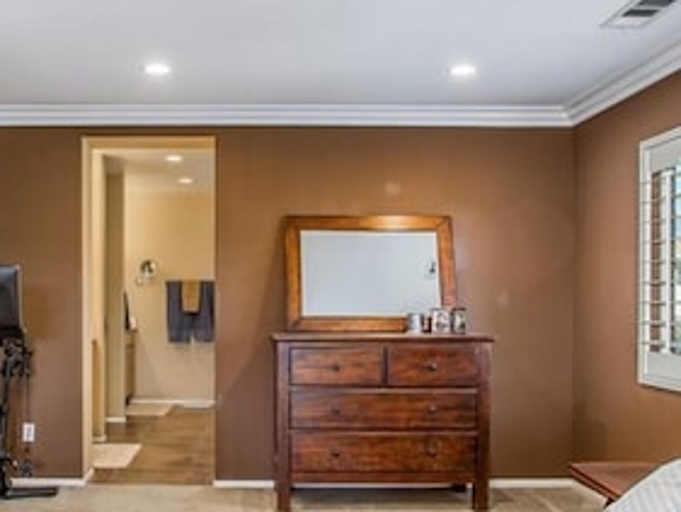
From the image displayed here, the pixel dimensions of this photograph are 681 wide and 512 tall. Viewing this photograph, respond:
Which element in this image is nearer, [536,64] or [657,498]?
[657,498]

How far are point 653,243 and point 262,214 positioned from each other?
2.30 m

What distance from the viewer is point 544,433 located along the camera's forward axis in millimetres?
4901

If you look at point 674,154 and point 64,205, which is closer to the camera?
point 674,154

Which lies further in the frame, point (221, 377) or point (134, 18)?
point (221, 377)

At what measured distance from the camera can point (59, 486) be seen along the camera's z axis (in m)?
4.52

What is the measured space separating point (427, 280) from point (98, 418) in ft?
10.8

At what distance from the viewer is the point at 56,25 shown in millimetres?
3314

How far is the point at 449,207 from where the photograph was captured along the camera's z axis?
16.2ft

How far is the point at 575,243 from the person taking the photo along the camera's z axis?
4983mm

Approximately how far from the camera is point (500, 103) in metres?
4.83

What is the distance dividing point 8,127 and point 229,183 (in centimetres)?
150

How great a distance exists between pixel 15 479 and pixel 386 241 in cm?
288

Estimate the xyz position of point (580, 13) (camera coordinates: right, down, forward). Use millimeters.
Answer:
(1026, -1039, 3371)

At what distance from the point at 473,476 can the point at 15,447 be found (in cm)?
291

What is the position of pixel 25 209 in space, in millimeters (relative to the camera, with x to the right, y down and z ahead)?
(-2075, -297, 4695)

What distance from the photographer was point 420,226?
4.86m

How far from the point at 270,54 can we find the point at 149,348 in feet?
18.3

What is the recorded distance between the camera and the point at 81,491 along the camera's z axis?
445 cm

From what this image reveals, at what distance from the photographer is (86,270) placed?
477 cm

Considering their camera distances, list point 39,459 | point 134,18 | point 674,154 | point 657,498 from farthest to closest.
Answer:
point 39,459 → point 674,154 → point 134,18 → point 657,498

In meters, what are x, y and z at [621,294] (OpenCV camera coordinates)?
(1.61, 0.24, 4.38)

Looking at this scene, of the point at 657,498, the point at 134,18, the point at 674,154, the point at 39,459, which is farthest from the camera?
the point at 39,459
